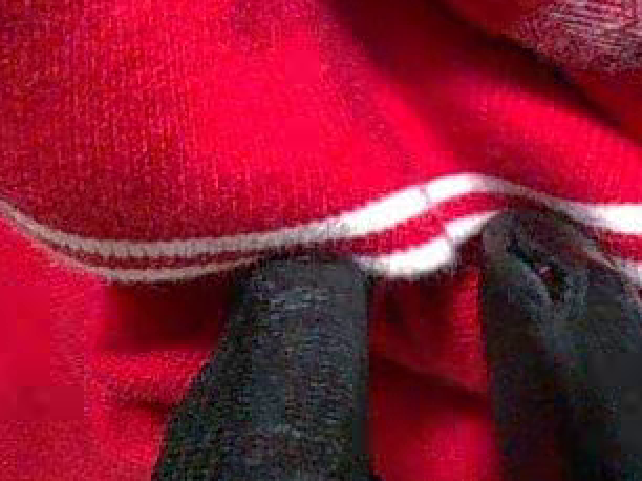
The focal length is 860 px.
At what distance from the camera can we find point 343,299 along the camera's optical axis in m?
0.078

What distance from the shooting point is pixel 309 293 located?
78mm

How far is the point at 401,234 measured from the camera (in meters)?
0.085

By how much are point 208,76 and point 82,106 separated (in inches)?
0.44

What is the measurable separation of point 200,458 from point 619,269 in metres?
0.044

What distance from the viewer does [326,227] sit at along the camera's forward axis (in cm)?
8.2

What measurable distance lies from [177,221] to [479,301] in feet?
0.112

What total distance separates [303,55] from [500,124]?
0.022m

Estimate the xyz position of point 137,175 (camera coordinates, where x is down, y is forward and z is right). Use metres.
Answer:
(-0.006, 0.075, -0.016)

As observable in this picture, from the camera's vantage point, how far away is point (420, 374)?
108 mm

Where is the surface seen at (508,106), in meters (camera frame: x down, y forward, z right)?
(-0.014, 0.087, 0.020)

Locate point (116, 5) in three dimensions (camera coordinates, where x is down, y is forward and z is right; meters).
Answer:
(-0.019, 0.069, -0.016)

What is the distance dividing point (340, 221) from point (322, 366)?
0.057 feet

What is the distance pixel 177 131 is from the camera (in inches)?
2.91

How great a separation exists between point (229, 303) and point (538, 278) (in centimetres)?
3.1

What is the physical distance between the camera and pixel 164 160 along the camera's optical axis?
7.4 cm

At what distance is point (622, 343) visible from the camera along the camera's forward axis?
0.229ft

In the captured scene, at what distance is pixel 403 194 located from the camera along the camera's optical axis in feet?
0.281
